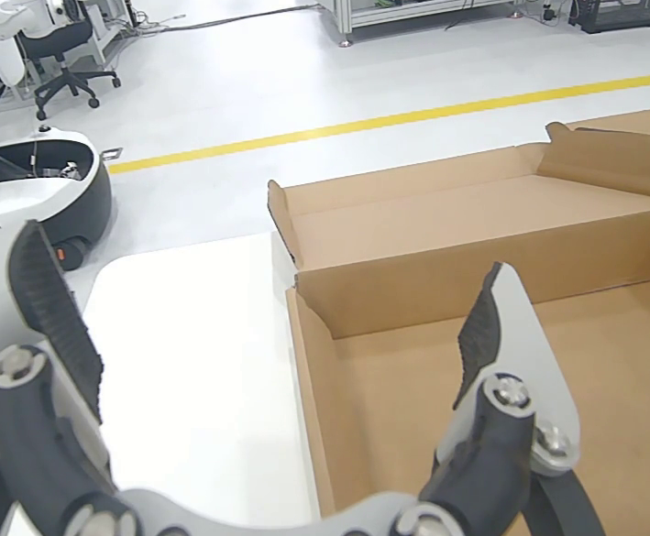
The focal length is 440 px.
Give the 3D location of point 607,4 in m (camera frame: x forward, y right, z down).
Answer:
(2.634, 1.665, -1.550)

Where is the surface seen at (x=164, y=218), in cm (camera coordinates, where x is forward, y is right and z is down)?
(167.8, -63.4, -19.6)

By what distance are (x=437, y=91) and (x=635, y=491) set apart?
2.244m

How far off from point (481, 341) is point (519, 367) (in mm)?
14

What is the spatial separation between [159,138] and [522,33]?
7.219 ft

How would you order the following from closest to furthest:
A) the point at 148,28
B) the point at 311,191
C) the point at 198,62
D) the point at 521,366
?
the point at 521,366 → the point at 311,191 → the point at 198,62 → the point at 148,28

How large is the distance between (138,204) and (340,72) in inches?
56.24

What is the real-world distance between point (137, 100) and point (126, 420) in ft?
8.778

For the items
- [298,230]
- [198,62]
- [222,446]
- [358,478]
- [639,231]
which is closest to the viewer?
[358,478]

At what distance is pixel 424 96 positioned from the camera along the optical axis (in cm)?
219.8

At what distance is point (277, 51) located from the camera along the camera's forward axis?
284.1 centimetres

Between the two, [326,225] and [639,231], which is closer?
[639,231]

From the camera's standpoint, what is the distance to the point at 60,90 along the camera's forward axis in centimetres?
278.2

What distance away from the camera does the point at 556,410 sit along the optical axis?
0.091m

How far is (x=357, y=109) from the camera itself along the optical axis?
2.170 m

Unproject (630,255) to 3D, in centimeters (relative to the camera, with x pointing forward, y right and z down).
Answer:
(37.5, 24.2, -1.1)

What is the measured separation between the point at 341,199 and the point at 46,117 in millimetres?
2750

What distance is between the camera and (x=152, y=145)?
2116 mm

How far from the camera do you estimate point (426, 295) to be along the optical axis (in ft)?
1.189

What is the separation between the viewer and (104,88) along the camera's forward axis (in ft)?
8.988

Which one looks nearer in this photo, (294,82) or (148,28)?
(294,82)

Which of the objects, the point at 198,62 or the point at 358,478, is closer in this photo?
the point at 358,478

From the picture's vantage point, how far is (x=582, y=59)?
7.742 ft
